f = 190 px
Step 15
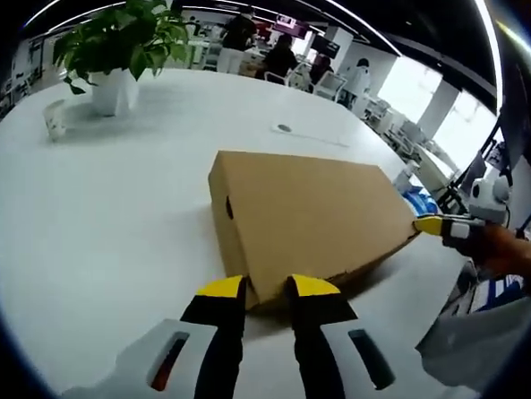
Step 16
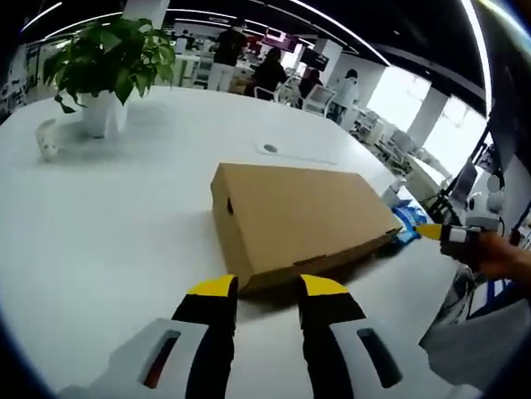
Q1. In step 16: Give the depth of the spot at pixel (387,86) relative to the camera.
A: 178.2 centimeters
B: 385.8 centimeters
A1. B

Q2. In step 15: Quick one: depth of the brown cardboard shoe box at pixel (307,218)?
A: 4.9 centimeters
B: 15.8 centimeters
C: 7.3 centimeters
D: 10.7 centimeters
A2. B

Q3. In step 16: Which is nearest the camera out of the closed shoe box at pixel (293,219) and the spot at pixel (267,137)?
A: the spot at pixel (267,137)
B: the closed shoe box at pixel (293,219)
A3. B

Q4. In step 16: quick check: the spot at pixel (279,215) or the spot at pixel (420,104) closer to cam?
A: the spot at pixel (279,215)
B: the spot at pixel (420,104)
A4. A

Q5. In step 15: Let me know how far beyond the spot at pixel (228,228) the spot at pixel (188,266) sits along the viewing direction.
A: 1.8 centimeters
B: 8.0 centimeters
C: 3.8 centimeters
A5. C

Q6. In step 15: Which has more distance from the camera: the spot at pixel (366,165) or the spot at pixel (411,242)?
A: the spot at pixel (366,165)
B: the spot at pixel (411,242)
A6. B

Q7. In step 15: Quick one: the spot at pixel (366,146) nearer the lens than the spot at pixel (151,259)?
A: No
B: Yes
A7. A

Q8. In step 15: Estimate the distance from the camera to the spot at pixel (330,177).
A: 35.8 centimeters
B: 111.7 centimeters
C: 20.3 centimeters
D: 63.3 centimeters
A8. C

